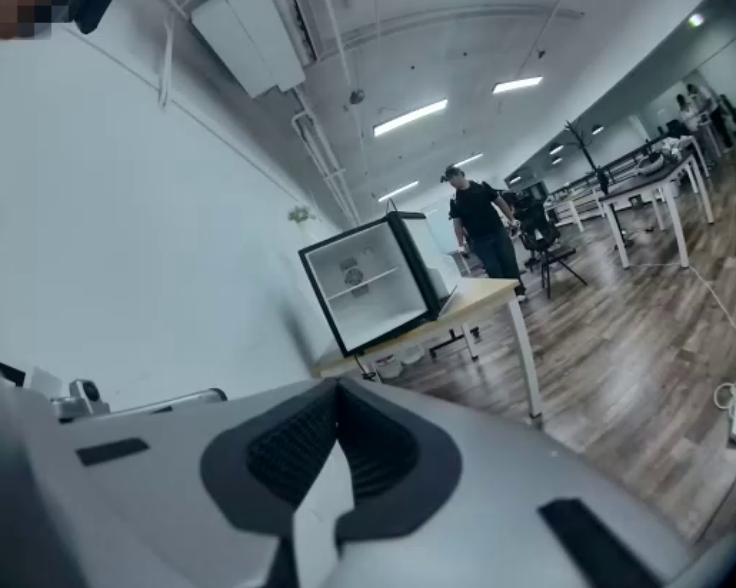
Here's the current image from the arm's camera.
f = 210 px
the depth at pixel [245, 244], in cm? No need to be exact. Somewhere near 88 centimeters.
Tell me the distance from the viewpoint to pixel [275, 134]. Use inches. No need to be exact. It's about 97 inches away.
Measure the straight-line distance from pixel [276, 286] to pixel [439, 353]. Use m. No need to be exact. Around 1.97 meters.
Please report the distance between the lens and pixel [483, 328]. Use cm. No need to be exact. About 242 centimeters from the camera.
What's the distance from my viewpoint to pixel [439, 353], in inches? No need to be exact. Estimated at 93 inches.
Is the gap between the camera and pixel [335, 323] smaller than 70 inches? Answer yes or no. Yes.
